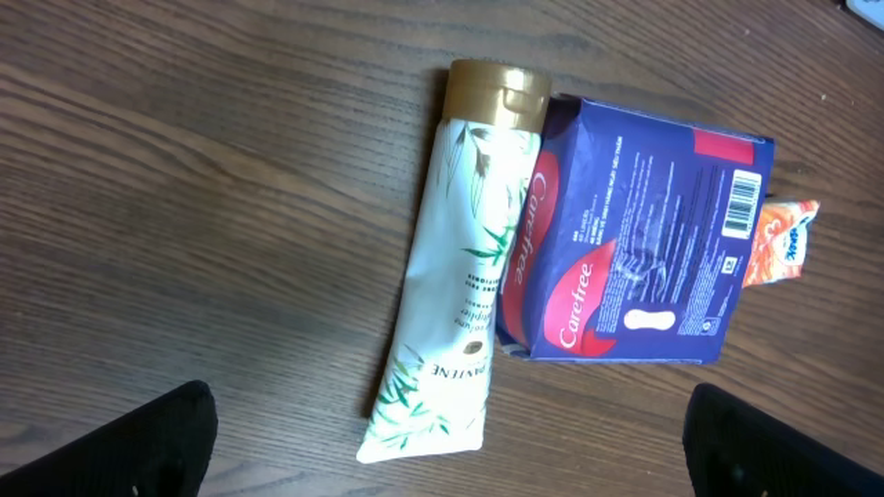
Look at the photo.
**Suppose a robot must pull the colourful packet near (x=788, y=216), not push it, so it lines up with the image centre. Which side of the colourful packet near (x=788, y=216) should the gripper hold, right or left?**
left

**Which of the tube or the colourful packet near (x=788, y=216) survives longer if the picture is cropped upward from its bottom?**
the colourful packet

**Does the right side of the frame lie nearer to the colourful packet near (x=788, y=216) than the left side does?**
yes

